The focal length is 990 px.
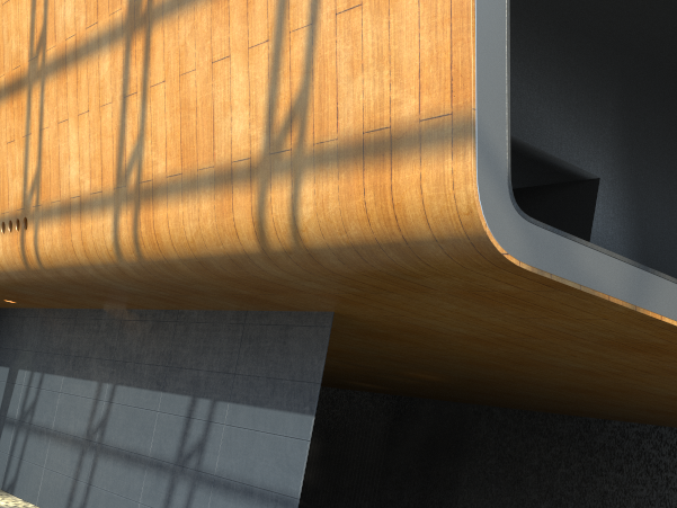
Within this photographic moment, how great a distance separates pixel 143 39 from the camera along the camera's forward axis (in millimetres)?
9449

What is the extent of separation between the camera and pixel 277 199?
763 centimetres

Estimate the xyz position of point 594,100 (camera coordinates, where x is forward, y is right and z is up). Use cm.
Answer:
(1589, 398, 237)

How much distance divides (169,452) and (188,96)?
483 cm

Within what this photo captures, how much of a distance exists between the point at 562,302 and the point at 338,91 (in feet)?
7.10

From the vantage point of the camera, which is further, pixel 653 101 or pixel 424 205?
pixel 653 101

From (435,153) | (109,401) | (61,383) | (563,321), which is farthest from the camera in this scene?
(61,383)

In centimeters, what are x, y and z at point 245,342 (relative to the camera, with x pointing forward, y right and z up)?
(1101, -104, -99)

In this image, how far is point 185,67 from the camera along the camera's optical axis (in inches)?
347

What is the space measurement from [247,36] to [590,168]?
9086mm

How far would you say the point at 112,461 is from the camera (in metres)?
12.9

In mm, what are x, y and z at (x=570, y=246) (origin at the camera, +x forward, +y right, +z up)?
(6494, 1497, 45)

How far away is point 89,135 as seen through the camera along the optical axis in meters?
10.5

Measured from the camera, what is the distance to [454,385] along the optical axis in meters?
16.4

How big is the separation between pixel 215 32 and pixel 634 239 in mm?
10054

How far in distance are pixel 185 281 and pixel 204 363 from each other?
85.1 inches

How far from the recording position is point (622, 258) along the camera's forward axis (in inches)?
268

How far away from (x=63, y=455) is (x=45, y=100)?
17.8 ft

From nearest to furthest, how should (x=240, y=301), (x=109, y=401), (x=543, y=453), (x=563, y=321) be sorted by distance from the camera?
(x=563, y=321) → (x=240, y=301) → (x=109, y=401) → (x=543, y=453)

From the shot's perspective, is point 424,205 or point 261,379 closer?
point 424,205

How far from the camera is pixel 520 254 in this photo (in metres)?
6.21

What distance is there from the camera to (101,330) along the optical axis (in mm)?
14125

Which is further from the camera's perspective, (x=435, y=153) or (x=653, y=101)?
(x=653, y=101)
